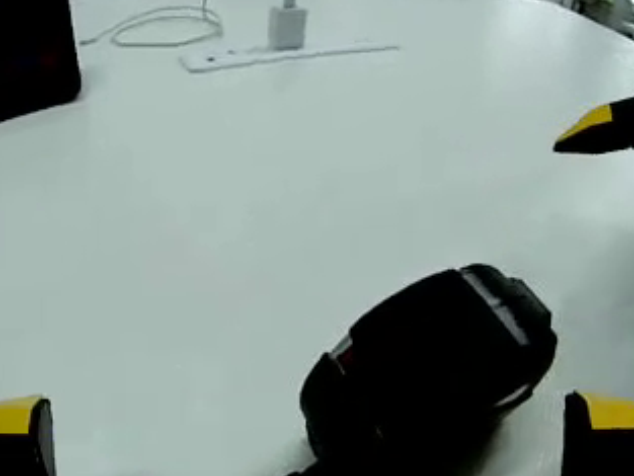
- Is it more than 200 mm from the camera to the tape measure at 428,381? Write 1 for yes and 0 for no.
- 0
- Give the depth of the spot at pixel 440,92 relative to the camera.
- 438 mm
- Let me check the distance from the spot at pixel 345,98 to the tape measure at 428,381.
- 335 mm
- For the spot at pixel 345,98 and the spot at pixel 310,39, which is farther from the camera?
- the spot at pixel 310,39
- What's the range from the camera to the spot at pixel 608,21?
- 3423 mm
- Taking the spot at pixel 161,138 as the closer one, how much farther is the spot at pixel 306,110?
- 54 mm
